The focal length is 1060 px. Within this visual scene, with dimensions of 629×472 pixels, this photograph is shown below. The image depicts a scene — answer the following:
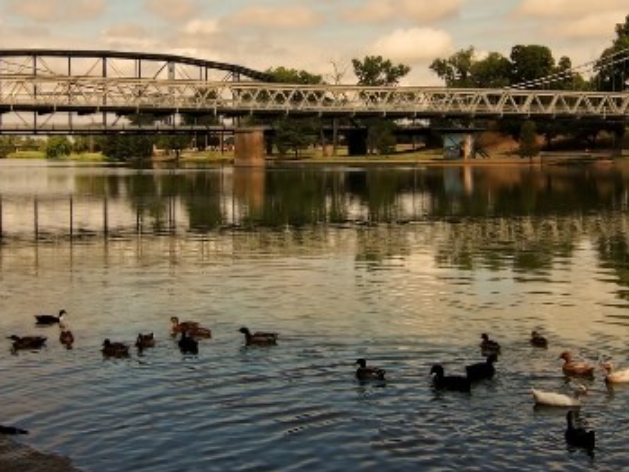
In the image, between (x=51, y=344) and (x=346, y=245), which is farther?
(x=346, y=245)

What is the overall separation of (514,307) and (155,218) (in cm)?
3752

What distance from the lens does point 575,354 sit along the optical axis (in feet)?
71.7

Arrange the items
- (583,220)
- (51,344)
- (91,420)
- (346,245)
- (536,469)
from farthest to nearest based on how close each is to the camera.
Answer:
(583,220) → (346,245) → (51,344) → (91,420) → (536,469)

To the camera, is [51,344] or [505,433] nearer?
[505,433]

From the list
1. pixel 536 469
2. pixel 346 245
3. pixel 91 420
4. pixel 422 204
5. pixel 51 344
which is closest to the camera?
pixel 536 469

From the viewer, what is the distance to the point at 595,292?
30721mm

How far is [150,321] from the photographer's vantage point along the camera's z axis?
1069 inches

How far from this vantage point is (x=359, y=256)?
40995 millimetres

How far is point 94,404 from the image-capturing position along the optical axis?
18311 mm

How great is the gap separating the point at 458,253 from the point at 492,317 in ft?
50.8

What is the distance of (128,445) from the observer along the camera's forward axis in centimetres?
1588

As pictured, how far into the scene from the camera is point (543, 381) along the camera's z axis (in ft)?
64.1

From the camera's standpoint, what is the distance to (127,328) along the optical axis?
26.1 meters

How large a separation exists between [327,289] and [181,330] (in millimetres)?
9000

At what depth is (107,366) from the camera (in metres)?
21.3

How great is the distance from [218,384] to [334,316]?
25.7ft

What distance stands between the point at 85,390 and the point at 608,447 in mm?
9097

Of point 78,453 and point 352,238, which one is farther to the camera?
point 352,238

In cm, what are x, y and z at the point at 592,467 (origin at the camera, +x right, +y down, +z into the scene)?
(371, 307, 1464)

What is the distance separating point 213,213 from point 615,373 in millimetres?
48352

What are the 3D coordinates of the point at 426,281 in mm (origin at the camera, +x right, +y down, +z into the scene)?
(3493, 1408, 33644)

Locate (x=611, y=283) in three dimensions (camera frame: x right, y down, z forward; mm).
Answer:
(8991, 1410, 32604)
